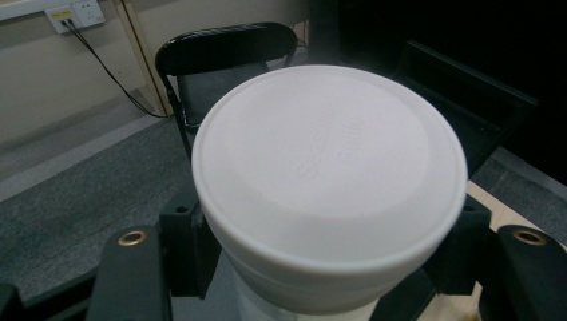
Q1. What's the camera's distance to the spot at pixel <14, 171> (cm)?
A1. Approx. 142.3 centimetres

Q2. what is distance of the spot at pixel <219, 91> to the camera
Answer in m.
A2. Approx. 1.147 metres

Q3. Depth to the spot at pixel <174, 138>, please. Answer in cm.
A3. Approx. 164.8 centimetres

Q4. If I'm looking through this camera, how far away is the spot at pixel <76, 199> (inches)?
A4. Approx. 54.6 inches

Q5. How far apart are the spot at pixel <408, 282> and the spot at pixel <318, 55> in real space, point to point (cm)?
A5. Approx. 152.9 centimetres

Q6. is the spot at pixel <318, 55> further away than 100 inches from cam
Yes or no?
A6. No

